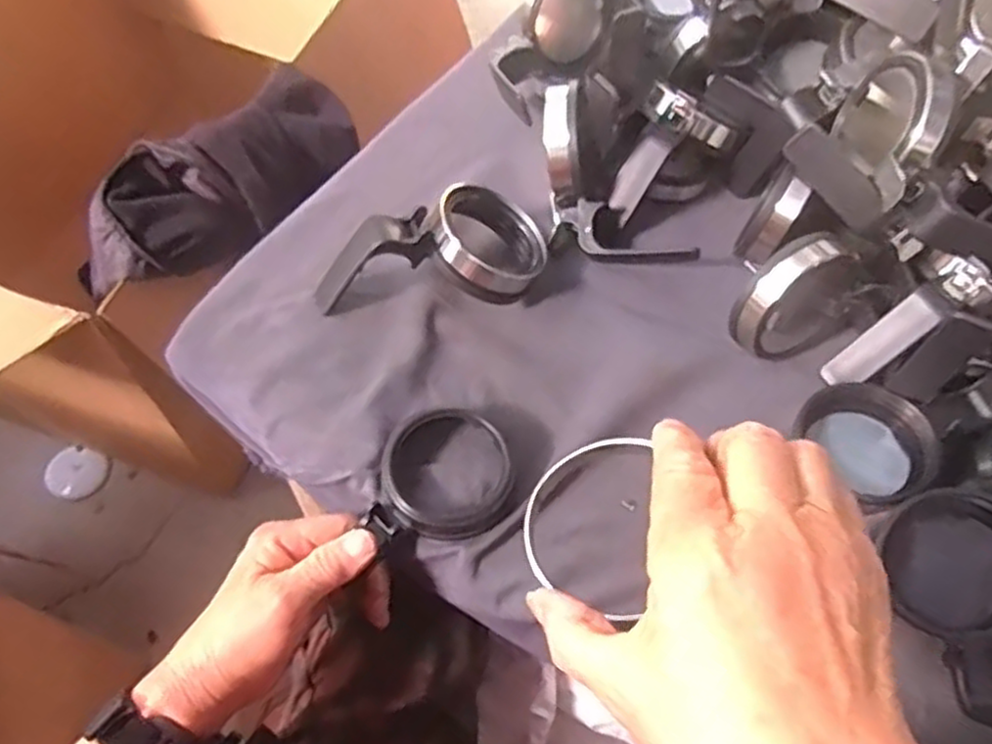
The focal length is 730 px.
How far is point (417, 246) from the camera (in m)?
0.408
